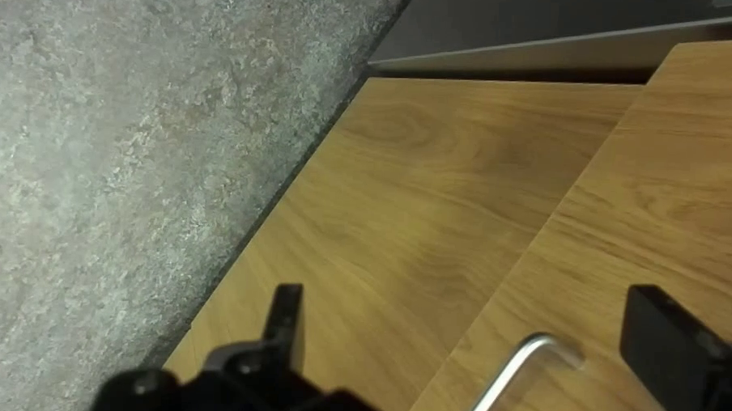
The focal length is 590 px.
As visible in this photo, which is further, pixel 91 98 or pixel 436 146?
pixel 91 98

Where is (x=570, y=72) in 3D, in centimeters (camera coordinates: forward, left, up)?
(47.1, -15.8, 10.3)

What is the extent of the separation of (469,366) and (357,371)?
6.38 inches

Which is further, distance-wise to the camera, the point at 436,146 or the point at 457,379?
the point at 436,146

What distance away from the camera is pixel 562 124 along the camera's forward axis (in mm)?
440

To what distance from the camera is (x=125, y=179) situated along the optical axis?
91.8 centimetres

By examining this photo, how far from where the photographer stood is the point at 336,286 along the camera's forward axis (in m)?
0.57

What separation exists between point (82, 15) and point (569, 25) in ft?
2.31

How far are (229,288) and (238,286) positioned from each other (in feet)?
0.13

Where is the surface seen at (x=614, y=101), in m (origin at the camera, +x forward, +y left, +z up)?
(0.411, -0.168, 0.070)

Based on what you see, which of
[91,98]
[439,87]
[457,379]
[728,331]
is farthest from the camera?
[91,98]

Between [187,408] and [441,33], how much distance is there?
62.9cm

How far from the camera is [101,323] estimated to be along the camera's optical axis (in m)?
0.95

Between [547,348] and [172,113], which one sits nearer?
[547,348]

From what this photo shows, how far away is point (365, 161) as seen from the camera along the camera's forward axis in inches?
28.12

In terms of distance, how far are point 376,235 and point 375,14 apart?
1.799 feet

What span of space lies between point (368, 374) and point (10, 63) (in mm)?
725

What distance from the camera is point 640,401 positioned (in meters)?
0.23

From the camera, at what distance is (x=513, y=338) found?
0.975ft

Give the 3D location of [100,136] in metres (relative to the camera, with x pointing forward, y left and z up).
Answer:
(0.895, 0.403, 0.105)

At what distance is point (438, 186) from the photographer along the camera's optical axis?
527 millimetres

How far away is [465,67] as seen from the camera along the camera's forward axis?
617mm

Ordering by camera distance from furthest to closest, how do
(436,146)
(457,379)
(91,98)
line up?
(91,98)
(436,146)
(457,379)
